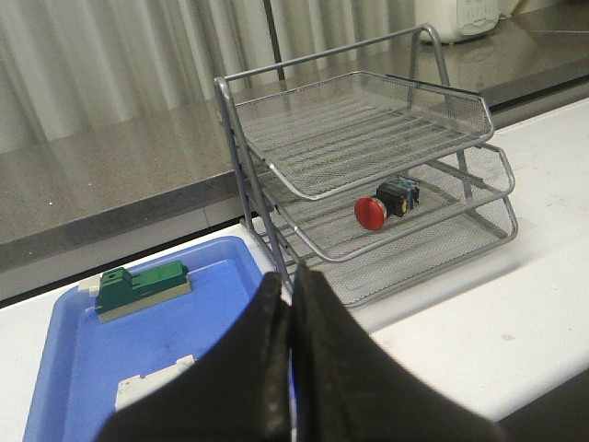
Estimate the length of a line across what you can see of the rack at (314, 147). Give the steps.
Real size ≈ 35.0 cm
Opposite edges: (242, 203), (489, 138)
Apparent size = √((489 - 242)² + (203 - 138)²) = 255 px
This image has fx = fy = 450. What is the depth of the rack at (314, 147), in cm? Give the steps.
Distance = focal length · real size / apparent size = 450 · 35.0 / 255 = 61.8 cm
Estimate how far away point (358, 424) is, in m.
0.06
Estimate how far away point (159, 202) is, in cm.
70.9
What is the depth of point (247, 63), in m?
1.35
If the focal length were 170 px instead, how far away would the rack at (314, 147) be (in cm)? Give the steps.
Distance = focal length · real size / apparent size = 170 · 35.0 / 255 = 23.3 cm
